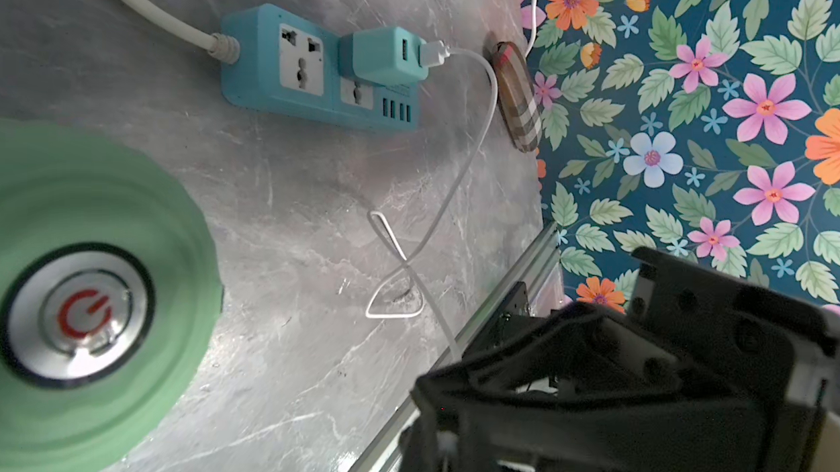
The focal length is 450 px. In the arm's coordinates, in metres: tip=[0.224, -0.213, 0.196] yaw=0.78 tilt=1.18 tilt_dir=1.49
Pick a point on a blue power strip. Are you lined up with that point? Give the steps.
Blue power strip: at (292, 72)
Spot straight below the gripper: (54, 360)
Error right in the image ≈ 0.080 m
Error up in the image ≈ 0.138 m
Image right, in the arm's axes = (cos(yaw), sin(yaw)) = (cos(0.78), sin(0.78)) = (0.711, 0.703)
Image up, in the arm's axes = (-sin(yaw), cos(yaw)) = (-0.703, 0.711)
Move = error right · image right + error up · image up = 0.080 · (0.711, 0.703) + 0.138 · (-0.703, 0.711) = (-0.040, 0.154) m
Goal = tip + move = (0.224, -0.213) + (-0.040, 0.154) = (0.184, -0.059) m
Length of the move = √((-0.040)² + 0.154²) = 0.159 m
Lined up (within 0.02 m)? 0.159 ≥ 0.02, so no
